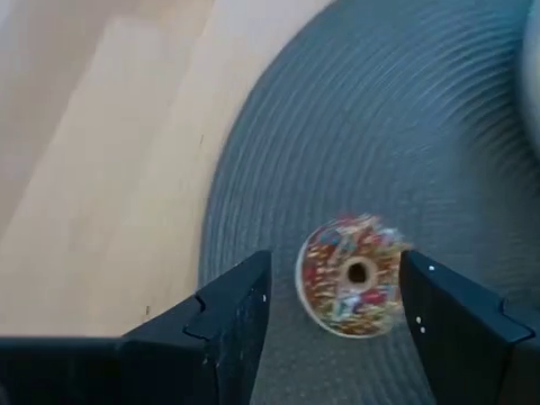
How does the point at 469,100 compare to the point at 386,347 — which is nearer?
the point at 386,347

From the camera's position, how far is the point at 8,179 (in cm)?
18.1

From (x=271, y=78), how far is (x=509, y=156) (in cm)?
12.5

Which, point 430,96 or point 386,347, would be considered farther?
point 430,96

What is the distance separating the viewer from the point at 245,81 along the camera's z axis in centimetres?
18.8

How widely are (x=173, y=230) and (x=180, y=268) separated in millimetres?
18

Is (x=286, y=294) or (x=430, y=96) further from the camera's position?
(x=430, y=96)

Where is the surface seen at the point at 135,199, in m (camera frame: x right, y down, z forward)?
(-0.061, -0.001, 0.174)

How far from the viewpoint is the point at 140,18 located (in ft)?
0.66

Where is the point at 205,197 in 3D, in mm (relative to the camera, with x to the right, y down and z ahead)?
(-29, -2, 173)

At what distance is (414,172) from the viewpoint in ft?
0.55

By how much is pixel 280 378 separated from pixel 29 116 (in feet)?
0.56

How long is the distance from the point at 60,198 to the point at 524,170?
22.1 centimetres

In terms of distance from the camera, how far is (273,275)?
16.0 centimetres

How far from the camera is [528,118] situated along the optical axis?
0.16m

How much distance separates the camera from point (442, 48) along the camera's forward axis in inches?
7.33

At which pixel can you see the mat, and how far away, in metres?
[392, 147], 0.173 metres

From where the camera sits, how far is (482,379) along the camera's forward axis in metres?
0.07

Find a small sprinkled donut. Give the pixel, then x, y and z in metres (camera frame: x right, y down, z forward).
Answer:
(352,273), at (0.033, 0.029, 0.143)
